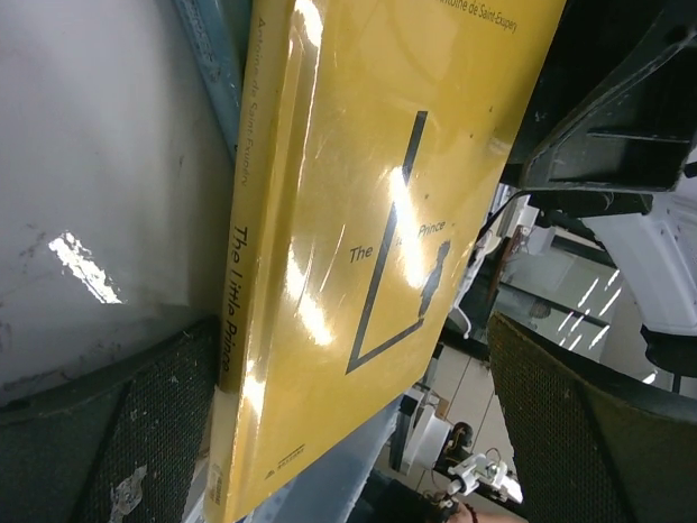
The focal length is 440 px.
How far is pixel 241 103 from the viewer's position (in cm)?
10.2

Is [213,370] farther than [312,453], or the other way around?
[312,453]

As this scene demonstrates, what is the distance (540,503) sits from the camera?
0.101m

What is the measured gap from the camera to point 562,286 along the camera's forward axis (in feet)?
15.245

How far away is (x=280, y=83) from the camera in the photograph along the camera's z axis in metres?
0.095

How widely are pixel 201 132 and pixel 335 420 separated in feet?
0.463

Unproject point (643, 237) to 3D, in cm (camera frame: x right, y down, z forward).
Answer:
(24.5, -2.0, 35.7)

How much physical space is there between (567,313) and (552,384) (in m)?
5.118

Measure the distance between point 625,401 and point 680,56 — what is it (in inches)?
7.10

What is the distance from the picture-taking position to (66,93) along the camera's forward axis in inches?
3.14

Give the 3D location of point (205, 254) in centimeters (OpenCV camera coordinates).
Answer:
(-4.3, -0.2, 13.3)

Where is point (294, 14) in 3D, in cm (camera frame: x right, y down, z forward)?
(-1.1, -5.0, 8.8)

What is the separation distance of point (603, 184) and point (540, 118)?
0.159ft

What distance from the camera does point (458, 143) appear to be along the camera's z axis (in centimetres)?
16.9

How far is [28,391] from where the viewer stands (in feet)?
0.313

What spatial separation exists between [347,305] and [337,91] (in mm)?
78

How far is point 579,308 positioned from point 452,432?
166.18 inches

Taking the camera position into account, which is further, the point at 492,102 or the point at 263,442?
the point at 492,102

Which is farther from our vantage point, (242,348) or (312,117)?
(242,348)

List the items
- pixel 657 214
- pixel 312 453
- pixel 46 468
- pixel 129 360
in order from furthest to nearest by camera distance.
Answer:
pixel 657 214 > pixel 312 453 > pixel 129 360 > pixel 46 468

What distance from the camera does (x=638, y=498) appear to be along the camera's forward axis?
66 mm

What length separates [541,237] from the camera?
3989 millimetres

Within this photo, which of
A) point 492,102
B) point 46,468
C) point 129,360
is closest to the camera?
point 46,468
